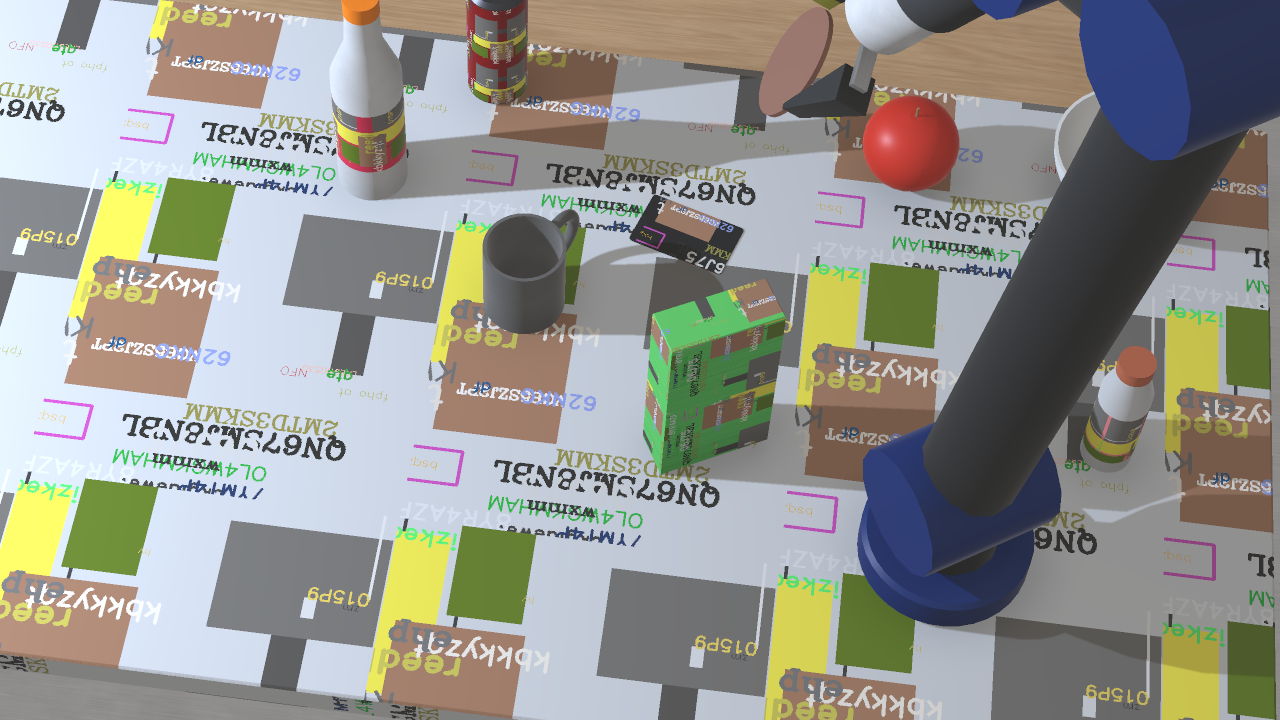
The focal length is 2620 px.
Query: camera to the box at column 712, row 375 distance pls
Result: about 203 cm
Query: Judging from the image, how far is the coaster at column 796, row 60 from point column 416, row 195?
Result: about 43 cm
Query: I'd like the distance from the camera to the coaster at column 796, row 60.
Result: about 198 cm
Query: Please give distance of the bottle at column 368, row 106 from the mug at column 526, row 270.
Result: about 20 cm
